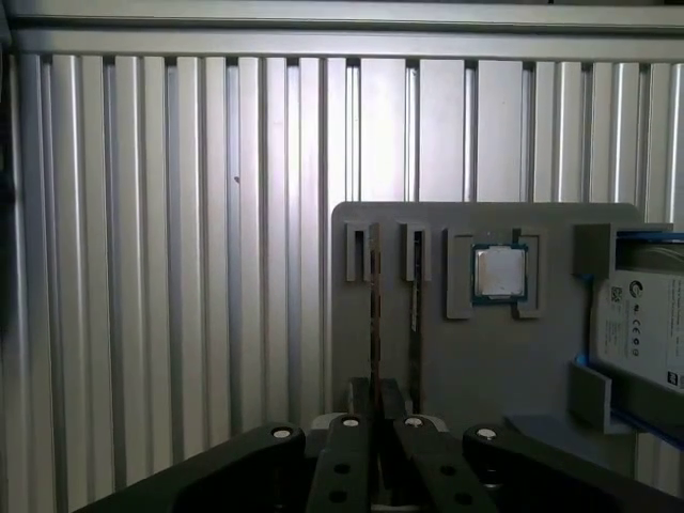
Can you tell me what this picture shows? A dark gripper reaches over a grey fixture holding computer parts, set on a ribbed metal surface.
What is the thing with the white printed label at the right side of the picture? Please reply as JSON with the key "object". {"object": "hard drive"}
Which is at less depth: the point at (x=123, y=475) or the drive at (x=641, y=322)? drive at (x=641, y=322)
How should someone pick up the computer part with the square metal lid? Hold it by its edges
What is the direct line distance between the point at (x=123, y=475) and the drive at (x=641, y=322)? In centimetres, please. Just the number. 34
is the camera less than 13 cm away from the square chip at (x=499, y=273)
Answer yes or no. No.
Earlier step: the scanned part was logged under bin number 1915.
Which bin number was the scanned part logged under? Bin number 1915
